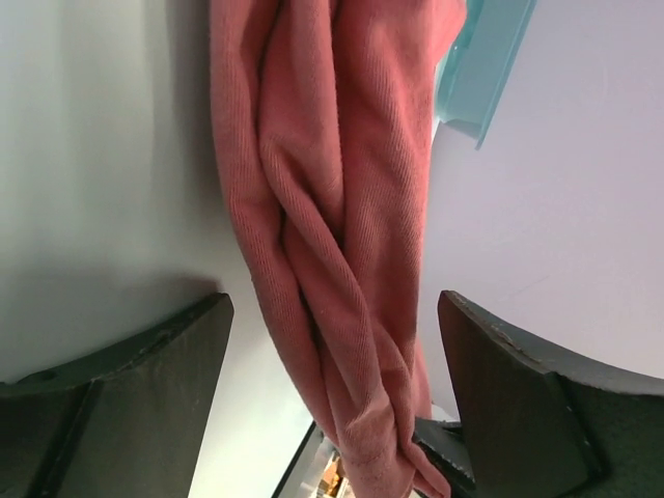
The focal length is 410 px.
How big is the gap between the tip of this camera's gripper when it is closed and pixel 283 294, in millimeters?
47

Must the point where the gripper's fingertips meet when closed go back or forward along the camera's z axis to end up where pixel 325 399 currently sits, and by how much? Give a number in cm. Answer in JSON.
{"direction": "back", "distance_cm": 3.5}

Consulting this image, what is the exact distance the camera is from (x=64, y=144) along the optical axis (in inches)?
2.66

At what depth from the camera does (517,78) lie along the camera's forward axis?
71.3 centimetres

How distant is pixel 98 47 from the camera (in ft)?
0.22

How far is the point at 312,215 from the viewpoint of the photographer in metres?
0.10

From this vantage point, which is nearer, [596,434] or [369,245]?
[596,434]

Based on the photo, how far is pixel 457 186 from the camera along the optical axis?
807 mm

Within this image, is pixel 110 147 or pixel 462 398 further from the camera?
pixel 462 398

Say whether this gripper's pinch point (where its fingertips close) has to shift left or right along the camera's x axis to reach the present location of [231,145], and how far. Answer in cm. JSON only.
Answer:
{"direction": "left", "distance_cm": 2.2}

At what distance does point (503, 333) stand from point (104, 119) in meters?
0.10

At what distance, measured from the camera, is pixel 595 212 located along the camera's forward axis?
0.74 meters

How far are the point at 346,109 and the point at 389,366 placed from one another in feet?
0.25

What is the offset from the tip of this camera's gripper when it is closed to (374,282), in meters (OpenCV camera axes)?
(0.013, -0.008, -0.040)

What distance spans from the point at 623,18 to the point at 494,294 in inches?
20.72

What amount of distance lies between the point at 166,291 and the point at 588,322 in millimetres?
891

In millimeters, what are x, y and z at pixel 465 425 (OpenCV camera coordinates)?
(39, 53, 117)

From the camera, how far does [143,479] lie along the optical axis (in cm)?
8.5

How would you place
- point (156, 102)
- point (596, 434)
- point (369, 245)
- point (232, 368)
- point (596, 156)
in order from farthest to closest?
point (596, 156), point (232, 368), point (369, 245), point (156, 102), point (596, 434)

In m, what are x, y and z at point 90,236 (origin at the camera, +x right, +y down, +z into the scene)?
(-0.048, -0.002, 0.079)

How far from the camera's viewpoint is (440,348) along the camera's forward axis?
3.071 ft

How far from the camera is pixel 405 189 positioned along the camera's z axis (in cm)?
10.2

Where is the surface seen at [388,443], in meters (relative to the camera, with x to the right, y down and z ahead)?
(0.017, 0.061, 0.124)

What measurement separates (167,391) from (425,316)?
890 mm

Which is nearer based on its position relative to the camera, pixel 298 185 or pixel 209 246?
pixel 298 185

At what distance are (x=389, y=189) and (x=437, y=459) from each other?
10.0 cm

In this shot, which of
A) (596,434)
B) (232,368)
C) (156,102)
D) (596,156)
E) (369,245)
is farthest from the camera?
(596,156)
